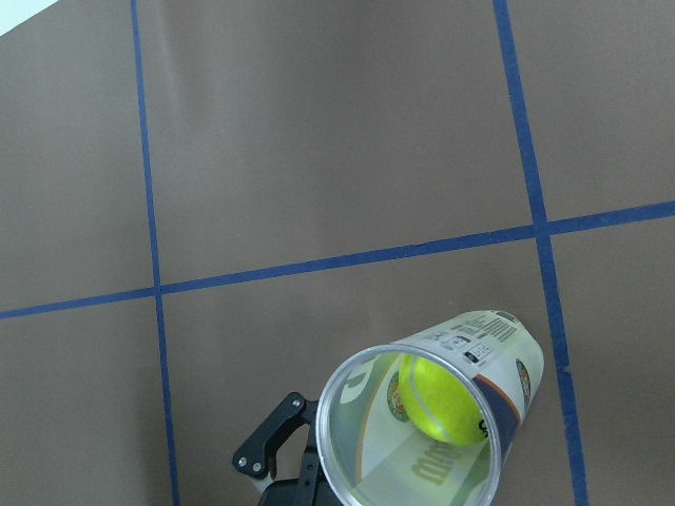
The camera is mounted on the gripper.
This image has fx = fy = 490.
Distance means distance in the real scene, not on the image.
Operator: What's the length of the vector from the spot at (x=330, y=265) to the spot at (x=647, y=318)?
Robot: Best guess: 24.7 cm.
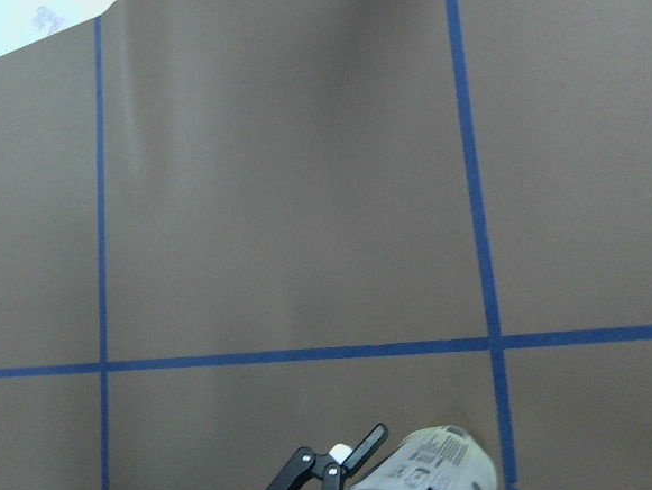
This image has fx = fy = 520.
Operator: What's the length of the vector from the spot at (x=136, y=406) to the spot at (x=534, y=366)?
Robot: Best guess: 36.6 cm.
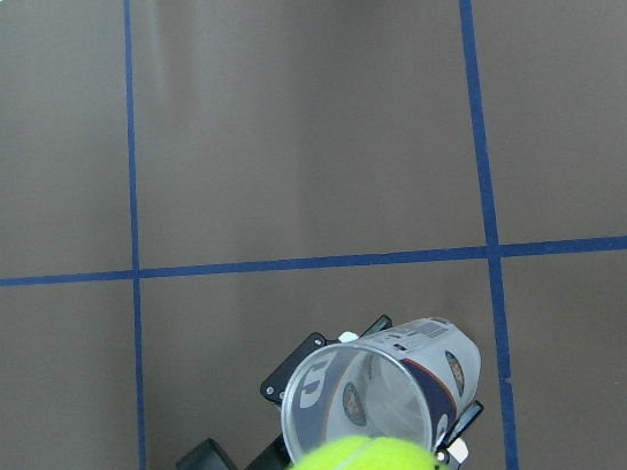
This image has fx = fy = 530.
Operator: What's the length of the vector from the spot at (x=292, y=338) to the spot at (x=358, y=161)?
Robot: Best guess: 18.2 cm.
